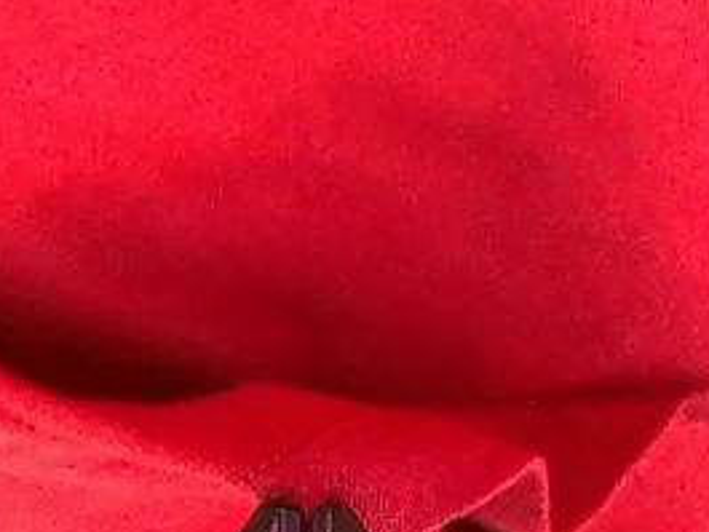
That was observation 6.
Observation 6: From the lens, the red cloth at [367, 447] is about 18.4 cm away.
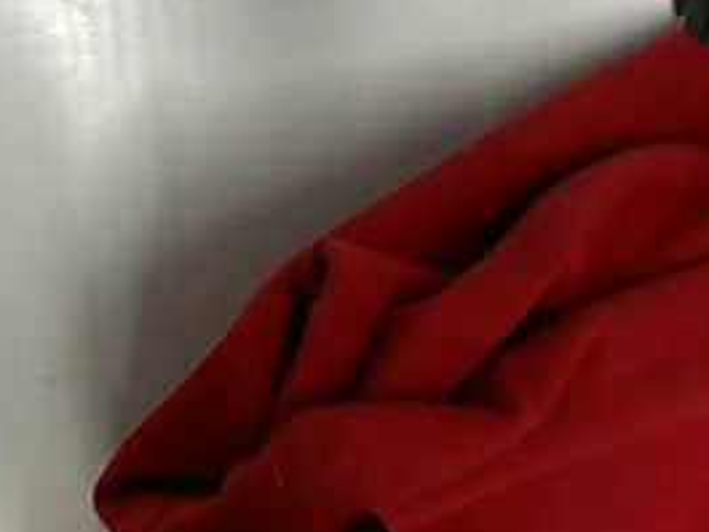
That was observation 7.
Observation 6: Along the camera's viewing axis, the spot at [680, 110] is 20.0 cm out.
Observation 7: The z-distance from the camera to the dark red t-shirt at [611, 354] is 19.9 cm.
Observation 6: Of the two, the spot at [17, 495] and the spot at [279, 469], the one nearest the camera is the spot at [279, 469].
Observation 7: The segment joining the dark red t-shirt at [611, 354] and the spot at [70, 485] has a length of 10.9 cm.
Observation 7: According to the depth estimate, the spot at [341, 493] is 12.7 cm from the camera.
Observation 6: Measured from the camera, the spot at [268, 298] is 20.7 cm away.
